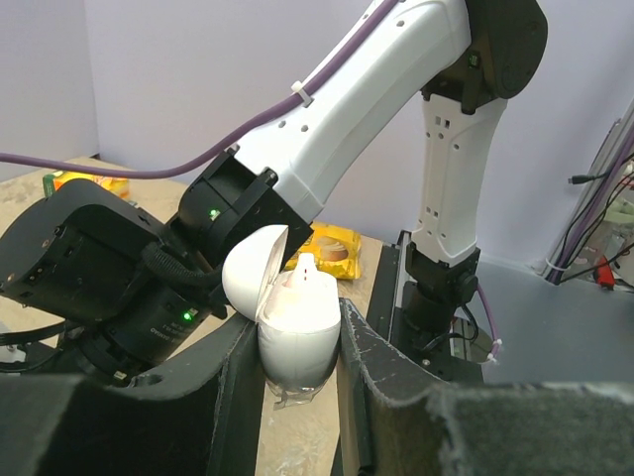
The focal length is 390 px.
Q1. Which is more close to camera, the point at column 485, row 314 or the point at column 60, row 83?
A1. point at column 485, row 314

Q2. I want to know how far the point at column 544, row 378 is from the camera. In centimeters, please. Just the number.
A2. 52

Q3. Report the depth value at the point at column 369, row 235. In centimeters, please. Just the number.
A3. 85

Q4. Say which is nearer to the lens: the point at column 478, row 175 or the point at column 509, row 177.
A4. point at column 478, row 175

